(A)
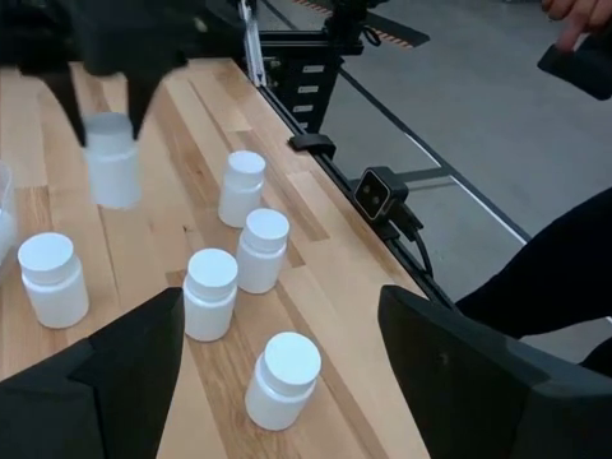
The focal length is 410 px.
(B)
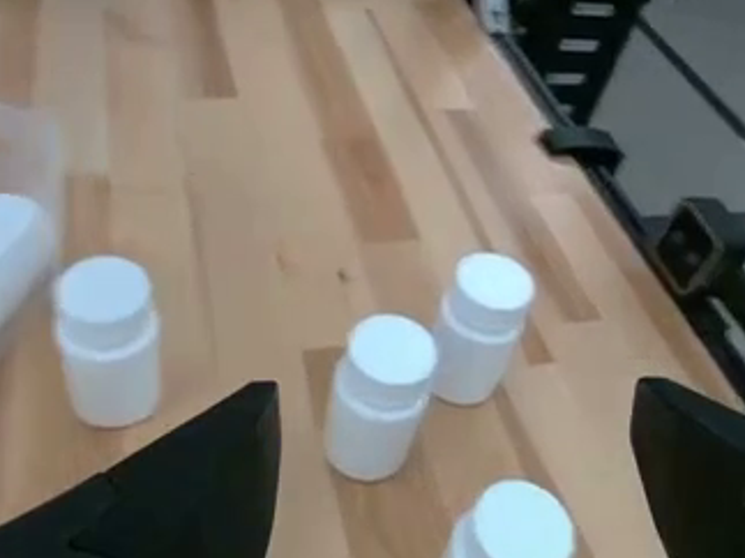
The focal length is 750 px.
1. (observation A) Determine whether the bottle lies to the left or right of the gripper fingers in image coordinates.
Left
